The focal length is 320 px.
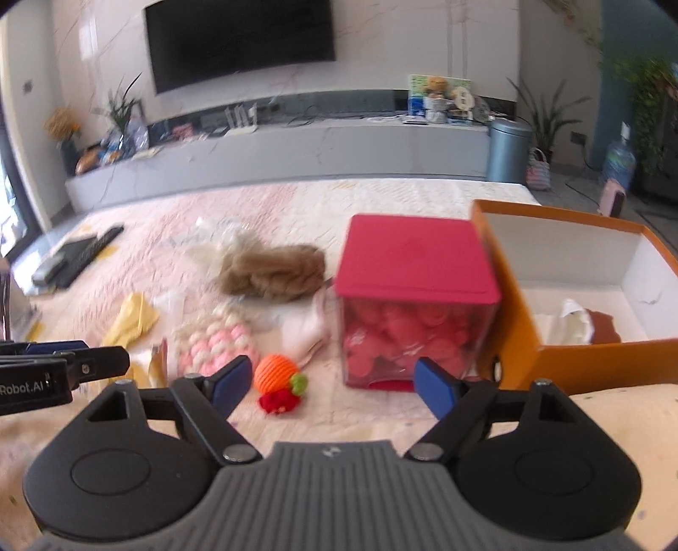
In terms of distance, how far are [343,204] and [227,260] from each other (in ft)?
0.925

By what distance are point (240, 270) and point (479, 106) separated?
1.957 meters

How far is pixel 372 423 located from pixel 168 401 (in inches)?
8.42

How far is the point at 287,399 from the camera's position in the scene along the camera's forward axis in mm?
252

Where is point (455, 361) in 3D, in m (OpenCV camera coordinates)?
(0.100, 0.064, 0.248)

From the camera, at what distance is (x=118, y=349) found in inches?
5.59

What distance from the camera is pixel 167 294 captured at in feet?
1.290

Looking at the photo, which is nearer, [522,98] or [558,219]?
[558,219]

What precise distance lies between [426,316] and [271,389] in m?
0.140

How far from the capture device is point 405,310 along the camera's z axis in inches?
8.90

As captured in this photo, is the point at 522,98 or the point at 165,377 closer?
the point at 165,377

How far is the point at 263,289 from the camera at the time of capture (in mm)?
348

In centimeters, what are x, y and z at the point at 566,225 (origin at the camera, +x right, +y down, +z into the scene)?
(28.5, -7.4, 31.3)

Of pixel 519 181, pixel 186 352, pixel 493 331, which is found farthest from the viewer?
pixel 519 181

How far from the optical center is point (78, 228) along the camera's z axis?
0.657 meters

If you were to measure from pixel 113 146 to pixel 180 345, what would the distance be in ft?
7.712

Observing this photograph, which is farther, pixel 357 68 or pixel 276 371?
pixel 357 68

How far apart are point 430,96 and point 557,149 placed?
3.471ft

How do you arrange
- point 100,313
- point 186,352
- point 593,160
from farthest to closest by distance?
point 593,160, point 100,313, point 186,352

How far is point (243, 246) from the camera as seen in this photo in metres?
0.395

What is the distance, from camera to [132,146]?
5.692 ft

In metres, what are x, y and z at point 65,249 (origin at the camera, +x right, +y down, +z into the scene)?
(-0.642, -0.086, 0.548)

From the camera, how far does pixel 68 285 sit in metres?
0.444
